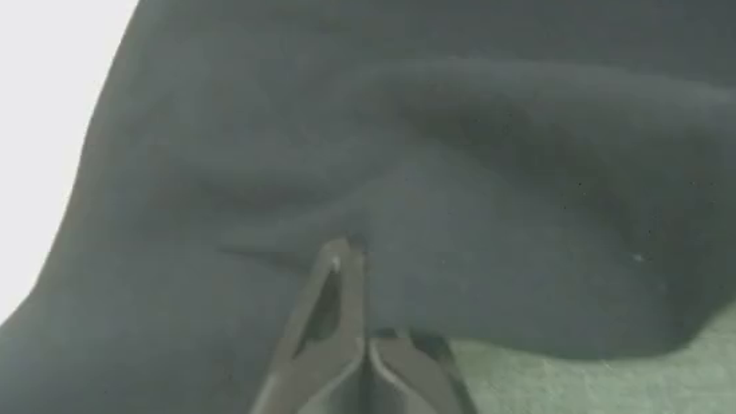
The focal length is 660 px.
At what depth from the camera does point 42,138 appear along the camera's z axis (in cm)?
19.4

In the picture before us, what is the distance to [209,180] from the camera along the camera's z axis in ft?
0.520

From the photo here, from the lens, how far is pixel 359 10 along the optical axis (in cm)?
16.6

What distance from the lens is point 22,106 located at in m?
0.198

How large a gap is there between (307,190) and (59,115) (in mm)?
92

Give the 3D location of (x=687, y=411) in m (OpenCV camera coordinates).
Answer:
(0.064, 0.041, 0.136)

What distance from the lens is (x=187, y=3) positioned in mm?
172

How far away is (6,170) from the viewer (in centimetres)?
19.4

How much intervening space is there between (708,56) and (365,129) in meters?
0.078

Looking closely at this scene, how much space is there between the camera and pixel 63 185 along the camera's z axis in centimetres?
18.7

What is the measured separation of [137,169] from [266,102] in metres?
0.037

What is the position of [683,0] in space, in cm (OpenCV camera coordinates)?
(7.2, -4.8, 15.4)

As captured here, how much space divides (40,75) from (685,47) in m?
0.178

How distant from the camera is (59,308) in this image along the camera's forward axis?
16.1 cm

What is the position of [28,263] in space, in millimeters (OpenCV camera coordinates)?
(-95, 16, 181)

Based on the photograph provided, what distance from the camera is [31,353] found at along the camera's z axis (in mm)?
157
